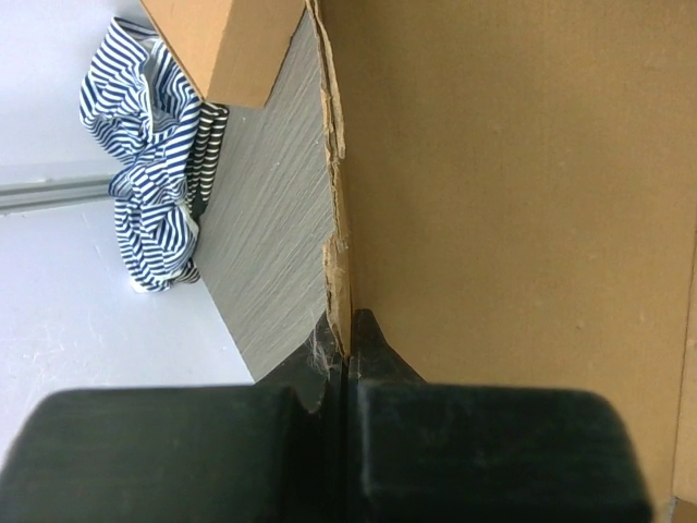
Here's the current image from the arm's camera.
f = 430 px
Am I right that the point at (586, 215) is closer to the camera than the point at (279, 347), or not? Answer yes or no.
Yes
Calculate the distance from the point at (162, 155) to the point at (279, 347). I need it in millimeters. Roughly is fine.
267 millimeters
camera to the point at (482, 502) distance pls
I need it in millimeters. Roughly is fine.
30 millimeters
Where along the depth axis is the point at (162, 155), counting from the camera? I need it in millimeters. Roughly is fine.
499 millimeters
